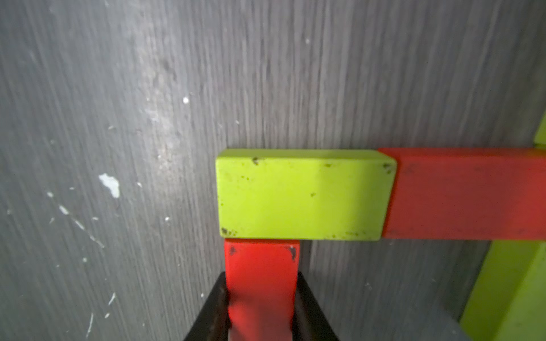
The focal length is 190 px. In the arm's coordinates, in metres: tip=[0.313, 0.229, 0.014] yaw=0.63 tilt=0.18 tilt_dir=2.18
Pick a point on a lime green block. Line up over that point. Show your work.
Lime green block: pixel (304, 195)
Where the gripper would land: (264, 280)
Error right in the picture ≈ 0.013 m
Error up in the picture ≈ 0.051 m
Picture right, in the arm's axes = (cos(yaw), sin(yaw)) = (cos(0.63), sin(0.63)) = (0.808, 0.589)
Picture up, in the arm's axes = (-sin(yaw), cos(yaw)) = (-0.589, 0.808)
Move = error right · picture right + error up · picture up = 0.013 · (0.808, 0.589) + 0.051 · (-0.589, 0.808) = (-0.020, 0.049) m
Goal = tip + move = (0.313, 0.229) + (-0.020, 0.049) = (0.293, 0.278) m
Distance to move = √((-0.020)² + 0.049²) = 0.053 m
Already lined up (within 0.02 m)? 0.053 ≥ 0.02, so no
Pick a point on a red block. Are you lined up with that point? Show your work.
Red block: pixel (262, 274)
Where the gripper would land: (264, 280)
Error right in the picture ≈ -0.001 m
Error up in the picture ≈ 0.021 m
Picture right, in the arm's axes = (cos(yaw), sin(yaw)) = (cos(0.63), sin(0.63)) = (0.808, 0.589)
Picture up, in the arm's axes = (-sin(yaw), cos(yaw)) = (-0.589, 0.808)
Move = error right · picture right + error up · picture up = -0.001 · (0.808, 0.589) + 0.021 · (-0.589, 0.808) = (-0.013, 0.016) m
Goal = tip + move = (0.313, 0.229) + (-0.013, 0.016) = (0.300, 0.245) m
Distance to move = √((-0.013)² + 0.016²) = 0.021 m
Lined up (within 0.02 m)? 0.021 ≥ 0.02, so no
